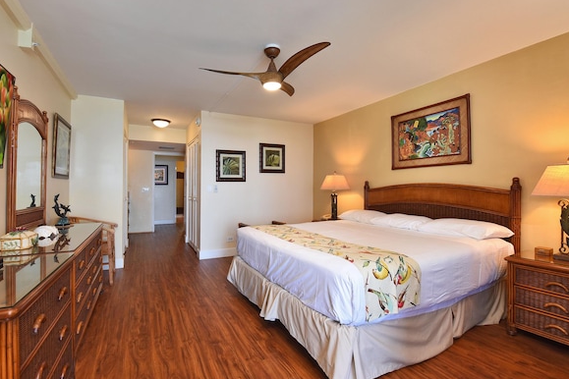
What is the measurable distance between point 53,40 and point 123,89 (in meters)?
1.21

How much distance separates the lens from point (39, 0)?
1.89 metres

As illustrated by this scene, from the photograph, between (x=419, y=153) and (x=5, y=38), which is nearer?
(x=5, y=38)

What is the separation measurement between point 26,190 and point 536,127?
14.6 ft

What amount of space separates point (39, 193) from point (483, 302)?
4.16 m

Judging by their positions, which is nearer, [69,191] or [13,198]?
[13,198]

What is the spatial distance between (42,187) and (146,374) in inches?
81.0

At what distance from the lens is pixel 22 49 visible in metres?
2.18

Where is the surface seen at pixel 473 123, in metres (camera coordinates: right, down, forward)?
(2.01, -0.71, 3.02)

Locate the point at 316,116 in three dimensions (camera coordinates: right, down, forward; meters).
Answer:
(0.57, -1.30, 5.00)

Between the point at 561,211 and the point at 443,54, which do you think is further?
the point at 443,54

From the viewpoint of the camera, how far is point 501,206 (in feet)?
8.99

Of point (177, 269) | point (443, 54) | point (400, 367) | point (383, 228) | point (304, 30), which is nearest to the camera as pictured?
point (400, 367)

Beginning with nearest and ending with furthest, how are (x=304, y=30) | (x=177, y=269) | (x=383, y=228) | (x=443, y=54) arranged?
1. (x=304, y=30)
2. (x=443, y=54)
3. (x=383, y=228)
4. (x=177, y=269)

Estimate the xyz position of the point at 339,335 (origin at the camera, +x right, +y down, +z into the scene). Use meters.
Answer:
(0.32, 0.85, 1.65)

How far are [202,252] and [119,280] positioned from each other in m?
1.32

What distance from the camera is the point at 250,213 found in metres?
5.07

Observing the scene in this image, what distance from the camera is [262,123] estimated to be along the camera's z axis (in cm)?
517

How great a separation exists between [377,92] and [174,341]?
364 cm

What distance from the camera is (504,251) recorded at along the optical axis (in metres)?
2.54

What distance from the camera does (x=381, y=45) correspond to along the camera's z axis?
253cm

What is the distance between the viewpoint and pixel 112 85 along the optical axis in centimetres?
346

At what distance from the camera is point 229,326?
2.45m
